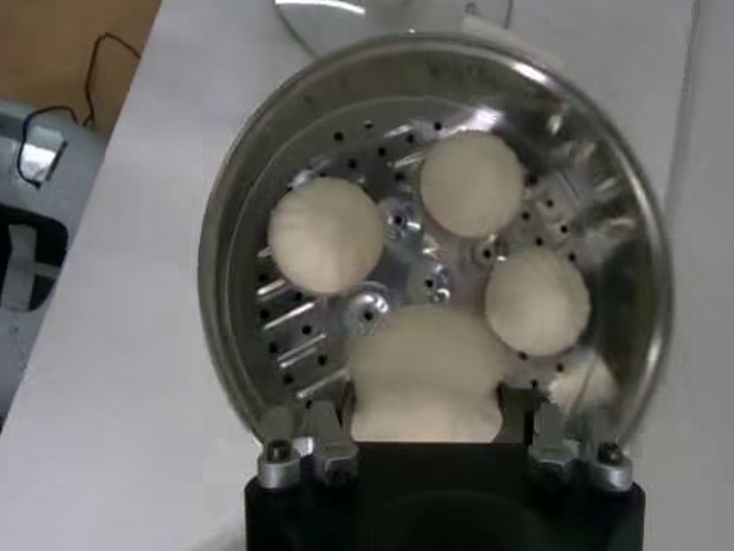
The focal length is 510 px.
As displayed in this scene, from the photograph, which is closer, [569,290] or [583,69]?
[569,290]

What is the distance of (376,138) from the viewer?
37.2cm

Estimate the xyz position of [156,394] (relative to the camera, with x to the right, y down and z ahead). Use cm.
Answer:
(-18.9, 10.8, 47.0)

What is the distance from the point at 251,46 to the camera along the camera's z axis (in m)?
0.538

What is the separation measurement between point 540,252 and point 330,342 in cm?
16.0

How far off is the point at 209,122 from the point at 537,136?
0.324 m

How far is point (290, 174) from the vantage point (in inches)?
14.07

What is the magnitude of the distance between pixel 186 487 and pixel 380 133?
351 millimetres

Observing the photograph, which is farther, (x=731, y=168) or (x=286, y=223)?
(x=731, y=168)

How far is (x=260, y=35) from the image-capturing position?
54.2 centimetres

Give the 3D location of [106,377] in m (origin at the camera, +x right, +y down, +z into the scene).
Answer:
(-0.231, 0.091, 0.466)

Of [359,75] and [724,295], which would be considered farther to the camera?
[724,295]

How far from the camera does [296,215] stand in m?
0.314

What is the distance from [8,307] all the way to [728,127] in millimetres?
1117

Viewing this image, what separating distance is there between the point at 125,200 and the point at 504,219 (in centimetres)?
35.4

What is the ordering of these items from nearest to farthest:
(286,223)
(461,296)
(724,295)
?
(286,223), (461,296), (724,295)

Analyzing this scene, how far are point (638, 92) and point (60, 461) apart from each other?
2.384ft

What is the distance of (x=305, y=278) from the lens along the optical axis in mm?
319

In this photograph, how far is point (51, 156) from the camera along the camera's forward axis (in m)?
0.994

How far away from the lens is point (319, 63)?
30.5 cm

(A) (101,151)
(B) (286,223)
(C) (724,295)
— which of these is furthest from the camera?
(A) (101,151)

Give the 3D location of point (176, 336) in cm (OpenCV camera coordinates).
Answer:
(-17.5, 5.7, 48.1)

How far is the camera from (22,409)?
1.485ft
